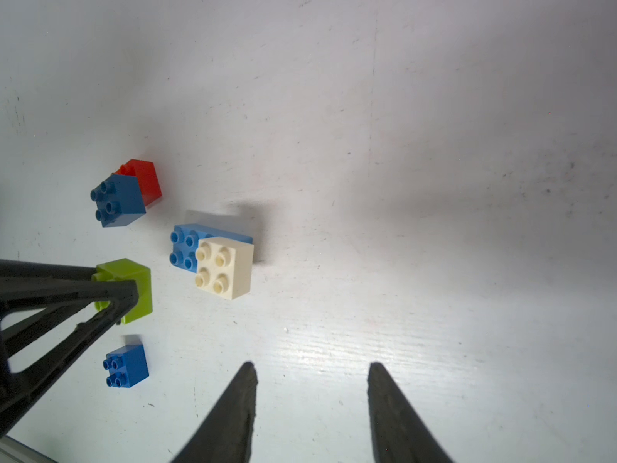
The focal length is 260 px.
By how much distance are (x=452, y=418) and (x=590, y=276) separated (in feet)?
0.330

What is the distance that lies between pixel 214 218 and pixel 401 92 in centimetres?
15.8

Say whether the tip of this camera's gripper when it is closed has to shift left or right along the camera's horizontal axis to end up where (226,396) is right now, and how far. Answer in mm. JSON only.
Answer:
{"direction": "left", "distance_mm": 23}

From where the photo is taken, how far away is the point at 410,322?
15.8 cm

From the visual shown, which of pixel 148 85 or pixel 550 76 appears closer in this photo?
pixel 550 76

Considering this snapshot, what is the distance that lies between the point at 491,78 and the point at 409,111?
0.040 m

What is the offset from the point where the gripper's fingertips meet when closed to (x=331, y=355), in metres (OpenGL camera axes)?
(0.017, -0.030, -0.085)

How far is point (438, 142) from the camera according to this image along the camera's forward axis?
14.4cm

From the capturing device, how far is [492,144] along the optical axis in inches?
5.31

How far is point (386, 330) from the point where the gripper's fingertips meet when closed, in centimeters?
8.5

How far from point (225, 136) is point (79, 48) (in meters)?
0.218

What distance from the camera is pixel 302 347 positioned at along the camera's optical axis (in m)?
0.189

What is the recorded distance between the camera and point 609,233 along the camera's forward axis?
4.76 inches

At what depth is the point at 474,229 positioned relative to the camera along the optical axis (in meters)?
0.141

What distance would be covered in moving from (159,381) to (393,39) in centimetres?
32.8

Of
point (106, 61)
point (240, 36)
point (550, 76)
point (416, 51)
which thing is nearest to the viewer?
point (550, 76)

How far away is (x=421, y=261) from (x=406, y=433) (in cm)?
10.3

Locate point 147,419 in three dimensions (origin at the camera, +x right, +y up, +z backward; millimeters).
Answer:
(-168, -182, -268)

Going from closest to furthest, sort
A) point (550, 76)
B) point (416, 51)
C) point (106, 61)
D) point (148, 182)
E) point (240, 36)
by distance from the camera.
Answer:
point (550, 76) → point (416, 51) → point (240, 36) → point (148, 182) → point (106, 61)

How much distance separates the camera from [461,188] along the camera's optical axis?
142 millimetres

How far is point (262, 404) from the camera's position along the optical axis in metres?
0.207

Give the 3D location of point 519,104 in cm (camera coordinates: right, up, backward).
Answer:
(10.4, 5.9, -12.9)

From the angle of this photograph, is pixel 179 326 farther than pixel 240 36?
Yes

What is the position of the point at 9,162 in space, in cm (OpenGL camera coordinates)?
(-40.8, 8.8, -34.8)

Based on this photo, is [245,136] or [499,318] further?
[245,136]

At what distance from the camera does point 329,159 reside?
0.168 metres

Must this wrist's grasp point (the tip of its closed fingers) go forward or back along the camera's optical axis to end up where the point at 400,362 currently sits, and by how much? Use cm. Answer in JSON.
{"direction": "forward", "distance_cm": 6.7}
